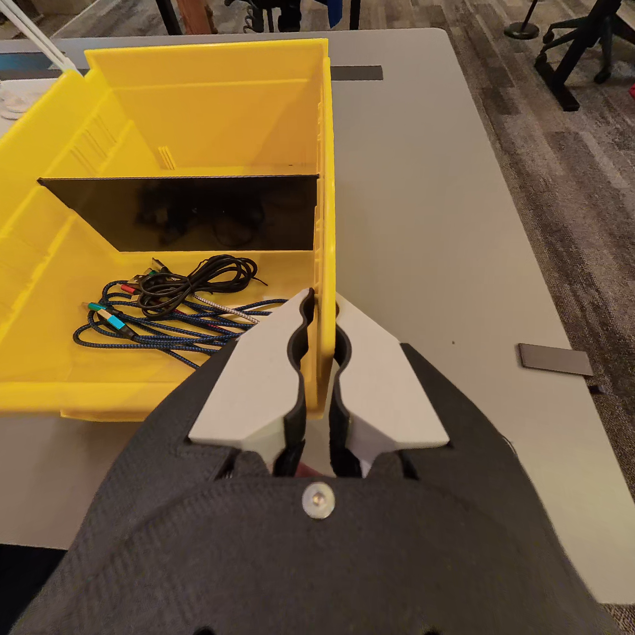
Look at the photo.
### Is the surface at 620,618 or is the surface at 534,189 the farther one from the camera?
The surface at 534,189

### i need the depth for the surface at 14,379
16.4 cm

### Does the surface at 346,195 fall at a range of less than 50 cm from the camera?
Yes

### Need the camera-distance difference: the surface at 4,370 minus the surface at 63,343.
-3.6 cm

